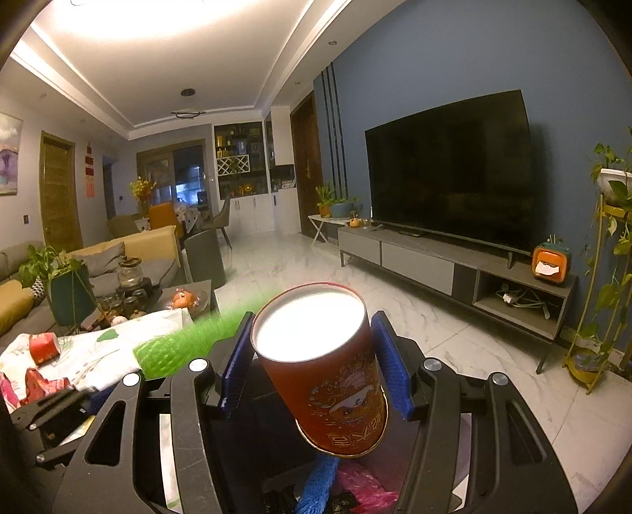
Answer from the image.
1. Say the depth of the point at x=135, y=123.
The point at x=135, y=123 sits 3.1m from the camera.
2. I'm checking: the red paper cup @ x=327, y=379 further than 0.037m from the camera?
yes
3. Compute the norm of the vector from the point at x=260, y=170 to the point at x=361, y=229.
The vector from the point at x=260, y=170 to the point at x=361, y=229 has a length of 3.3m.
